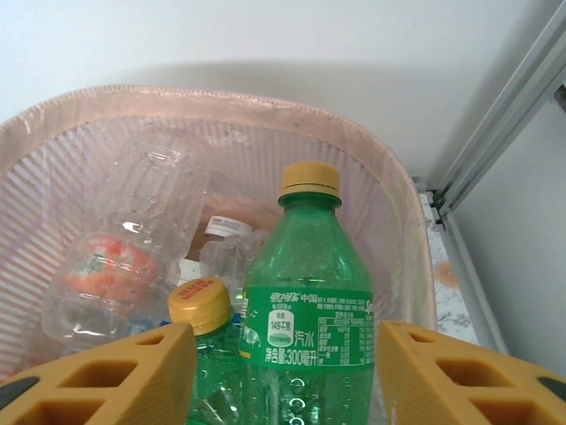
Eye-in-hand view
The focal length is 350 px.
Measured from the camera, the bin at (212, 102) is 20.9 centimeters away.
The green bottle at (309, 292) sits 14.5 centimeters from the camera.
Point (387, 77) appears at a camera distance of 40.2 centimeters.
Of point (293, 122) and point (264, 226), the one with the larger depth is point (264, 226).
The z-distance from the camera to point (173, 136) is 22.4 centimeters.
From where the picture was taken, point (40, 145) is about 20.6 centimeters away.
